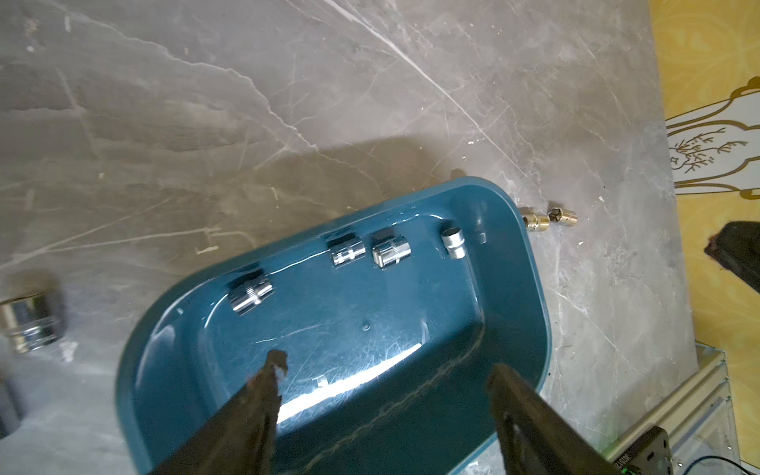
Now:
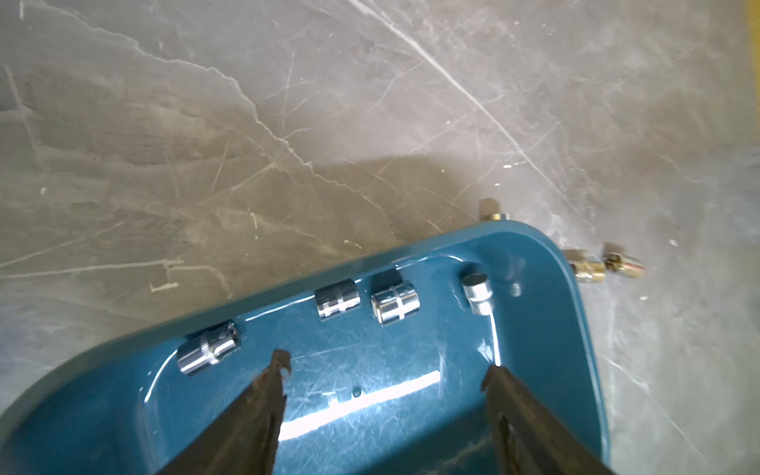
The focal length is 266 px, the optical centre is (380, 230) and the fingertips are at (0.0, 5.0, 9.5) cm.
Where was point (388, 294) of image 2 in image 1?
[386, 245]
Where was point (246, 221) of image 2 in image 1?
[268, 194]
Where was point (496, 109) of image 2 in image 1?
[459, 97]
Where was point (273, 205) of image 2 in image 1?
[288, 180]
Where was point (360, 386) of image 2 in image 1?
[368, 321]
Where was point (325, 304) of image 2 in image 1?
[338, 254]
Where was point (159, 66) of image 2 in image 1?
[186, 68]
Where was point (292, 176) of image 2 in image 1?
[302, 156]
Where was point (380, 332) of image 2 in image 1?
[381, 276]
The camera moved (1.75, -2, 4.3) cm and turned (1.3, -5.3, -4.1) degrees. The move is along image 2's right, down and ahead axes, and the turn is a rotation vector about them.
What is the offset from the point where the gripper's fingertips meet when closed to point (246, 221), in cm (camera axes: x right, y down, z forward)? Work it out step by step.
In image 1: (268, 194)
Lens distortion: small
Without the rotation = (268, 194) rotated by (-1.3, 5.3, 4.1) degrees = (299, 194)
Parallax in x = 299 - 246 = 53 px
Pixels from centre = 299 - 380 = -81 px
Depth = (focal length × move right - pixels from centre × move ahead) / parallax = (266 × 1.75 - (-81) × 4.3) / 53 = (465.5 - (-348.3)) / 53 = 813.8 / 53 = 15.4 cm
Right of the camera = (x - centre x) × depth / focal length = (246 - 380) × 15.4 / 266 = -7.8 cm
Down from the camera = (y - centre y) × depth / focal length = (221 - 230) × 15.4 / 266 = -0.5 cm
Offset = (right, down, depth) - fingertips = (-7.8, -0.5, 15.4) - (0.0, 5.0, 9.5) = (-7.8, -5.5, 5.9) cm
If I closed now, would that point be between the fingertips? no
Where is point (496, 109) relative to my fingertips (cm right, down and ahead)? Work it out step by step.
In image 1: (459, 97)
Lens distortion: small
Without the rotation = (459, 97) rotated by (-1.3, 5.3, 4.1) degrees = (495, 107)
Parallax in y = 107 - 109 = -2 px, too small to triangulate
Depth by eye ≈ 20.6 cm
Right of the camera ≈ 9.0 cm
Down from the camera ≈ -8.8 cm
Offset = (right, down, depth) - fingertips = (9.0, -8.8, 20.6) - (0.0, 5.0, 9.5) = (9.0, -13.8, 11.1) cm
If I closed now, would that point be between the fingertips? no
